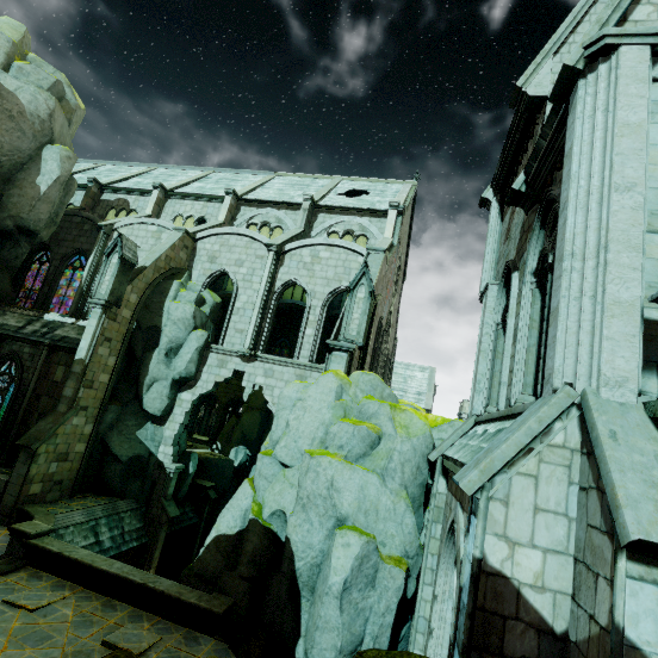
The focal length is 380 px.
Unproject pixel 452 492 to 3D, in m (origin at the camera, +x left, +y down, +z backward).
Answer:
(-3.10, 4.13, -9.56)

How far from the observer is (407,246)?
33.2 m

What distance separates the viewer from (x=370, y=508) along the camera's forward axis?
34.8 ft

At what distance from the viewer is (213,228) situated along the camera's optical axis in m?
25.5

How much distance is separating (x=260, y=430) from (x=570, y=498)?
30509 millimetres

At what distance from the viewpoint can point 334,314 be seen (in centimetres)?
3408

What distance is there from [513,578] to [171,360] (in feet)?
63.5

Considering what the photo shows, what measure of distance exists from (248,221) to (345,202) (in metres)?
7.01

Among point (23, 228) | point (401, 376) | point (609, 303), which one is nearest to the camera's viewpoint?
point (609, 303)

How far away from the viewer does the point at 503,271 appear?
11049 millimetres

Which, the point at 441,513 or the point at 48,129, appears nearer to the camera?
the point at 441,513

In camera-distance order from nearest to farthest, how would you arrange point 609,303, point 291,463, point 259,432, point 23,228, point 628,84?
1. point 609,303
2. point 628,84
3. point 291,463
4. point 23,228
5. point 259,432

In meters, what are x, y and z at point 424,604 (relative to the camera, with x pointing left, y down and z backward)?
(-2.56, 7.38, -10.12)

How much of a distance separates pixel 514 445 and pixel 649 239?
323cm

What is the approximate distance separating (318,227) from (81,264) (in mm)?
15721

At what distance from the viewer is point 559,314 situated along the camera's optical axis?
5.12 metres

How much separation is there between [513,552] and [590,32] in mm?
7592

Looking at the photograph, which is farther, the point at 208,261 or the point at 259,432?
the point at 259,432

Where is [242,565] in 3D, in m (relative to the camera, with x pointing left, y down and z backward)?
(2.75, 7.53, -12.07)

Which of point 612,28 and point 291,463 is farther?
point 291,463

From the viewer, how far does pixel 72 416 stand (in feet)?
55.7

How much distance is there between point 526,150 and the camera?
1121cm

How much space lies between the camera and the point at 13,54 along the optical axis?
2233 cm
